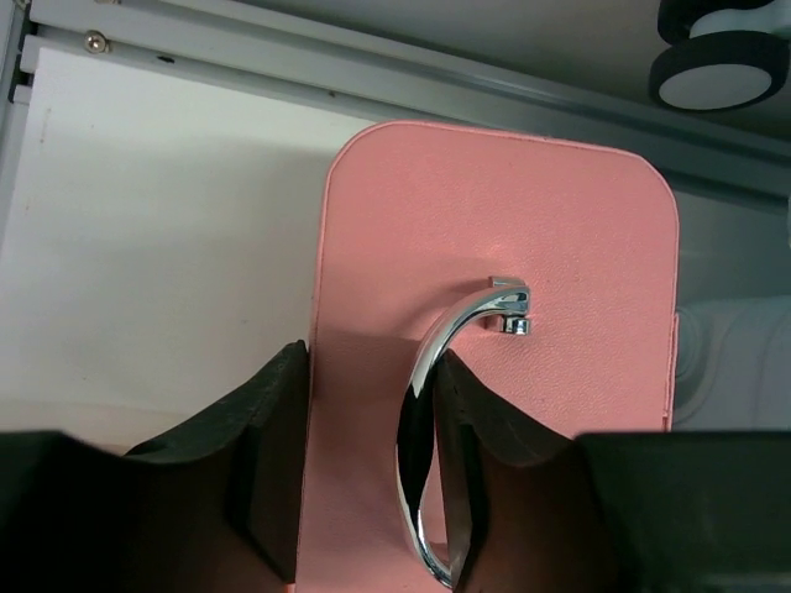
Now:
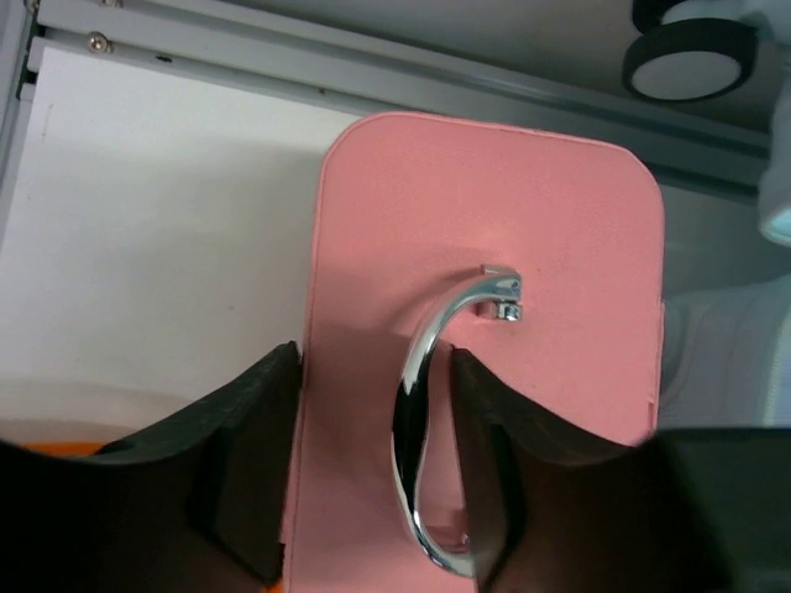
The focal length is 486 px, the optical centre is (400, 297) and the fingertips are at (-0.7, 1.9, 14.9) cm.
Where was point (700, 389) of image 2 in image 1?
[725, 404]
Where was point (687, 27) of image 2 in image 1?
[718, 40]
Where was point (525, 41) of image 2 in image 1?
[538, 43]
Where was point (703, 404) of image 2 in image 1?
[727, 418]
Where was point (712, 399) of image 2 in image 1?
[739, 413]
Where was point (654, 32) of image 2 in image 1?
[683, 45]
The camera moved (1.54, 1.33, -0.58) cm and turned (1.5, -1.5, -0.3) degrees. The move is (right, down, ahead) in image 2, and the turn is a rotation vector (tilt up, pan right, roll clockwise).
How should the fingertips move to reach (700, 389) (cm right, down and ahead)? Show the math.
Match in image 1: (725, 404)
Lens distortion: small
With the camera's turn undone = (725, 404) rotated by (-1.5, 1.5, 0.3) degrees = (745, 421)
Parallax in x = 745 - 700 = 45 px
Pixels from centre = 745 - 400 = 345 px
Depth = (focal length * move right - pixels from centre * move ahead) / parallax = (486 * 1.54 - 345 * (-0.58)) / 45 = (748.44 - (-200.1)) / 45 = 948.54 / 45 = 21.1 cm
Right of the camera ≈ 13.2 cm
Down from the camera ≈ 4.1 cm
Offset = (right, down, depth) - fingertips = (13.2, 4.1, 21.1) - (-0.7, 1.9, 14.9) = (13.9, 2.2, 6.2) cm
Between the fingers? no
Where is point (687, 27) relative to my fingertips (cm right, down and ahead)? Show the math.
Match in image 1: (718, 40)
Lens distortion: small
With the camera's turn undone = (718, 40) rotated by (-1.5, 1.5, 0.3) degrees = (733, 53)
Parallax in x = 733 - 687 = 46 px
Pixels from centre = 733 - 400 = 333 px
Depth = (focal length * move right - pixels from centre * move ahead) / parallax = (486 * 1.54 - 333 * (-0.58)) / 46 = (748.44 - (-193.14)) / 46 = 941.58 / 46 = 20.5 cm
Right of the camera ≈ 12.3 cm
Down from the camera ≈ -11.5 cm
Offset = (right, down, depth) - fingertips = (12.3, -11.5, 20.5) - (-0.7, 1.9, 14.9) = (13.0, -13.4, 5.6) cm
Between the fingers? no
